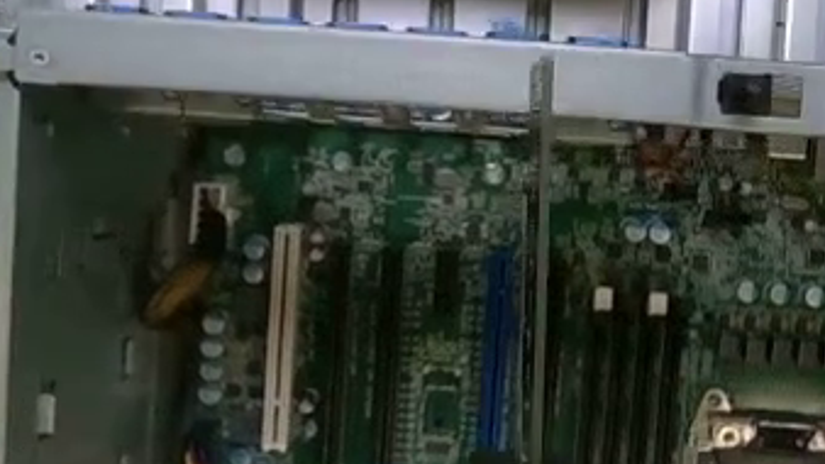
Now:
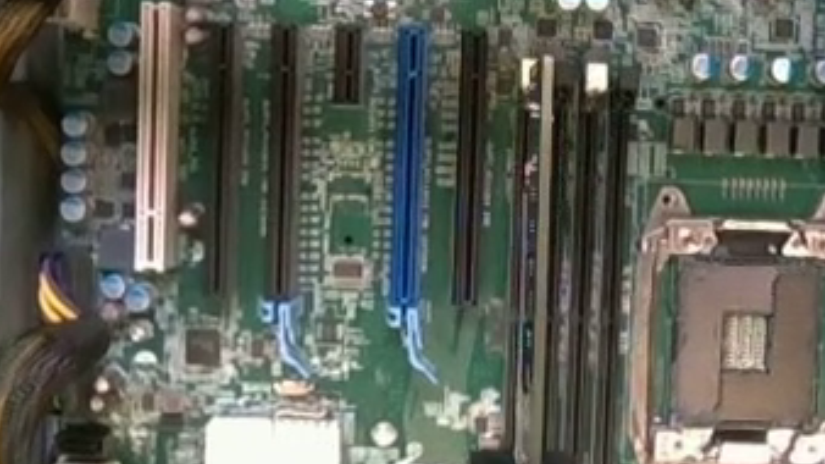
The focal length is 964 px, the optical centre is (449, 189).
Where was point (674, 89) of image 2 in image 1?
[721, 305]
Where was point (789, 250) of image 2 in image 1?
[814, 445]
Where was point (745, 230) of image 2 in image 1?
[778, 427]
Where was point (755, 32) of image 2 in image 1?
[793, 259]
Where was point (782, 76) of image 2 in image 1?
[814, 303]
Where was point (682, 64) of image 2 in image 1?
[729, 285]
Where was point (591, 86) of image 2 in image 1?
[653, 310]
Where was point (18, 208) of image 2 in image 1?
[165, 397]
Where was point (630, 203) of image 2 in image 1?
[680, 401]
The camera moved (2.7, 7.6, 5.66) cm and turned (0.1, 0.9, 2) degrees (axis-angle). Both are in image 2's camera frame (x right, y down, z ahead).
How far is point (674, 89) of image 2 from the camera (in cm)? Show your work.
In image 1: (721, 305)
Lens distortion: small
With the camera's turn undone = (721, 305) rotated by (-0.1, -0.9, -2) degrees = (709, 297)
Shift in y = 297 - 89 = 208 px
Pixels from centre = 297 - 189 = 108 px
Depth = (focal length × move down - pixels from centre × move ahead) / shift = (964 × 7.6 - 108 × 5.66) / 208 = (7326.4 - 611.28) / 208 = 6715.12 / 208 = 32.3 cm
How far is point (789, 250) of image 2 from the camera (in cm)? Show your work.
In image 1: (814, 445)
Lens distortion: small
With the camera's turn undone = (814, 445) rotated by (-0.1, -0.9, -2) degrees = (806, 433)
Shift in y = 433 - 250 = 183 px
Pixels from centre = 433 - 189 = 244 px
Depth = (focal length × move down - pixels from centre × move ahead) / shift = (964 × 7.6 - 244 × 5.66) / 183 = (7326.4 - 1381.04) / 183 = 5945.36 / 183 = 32.5 cm
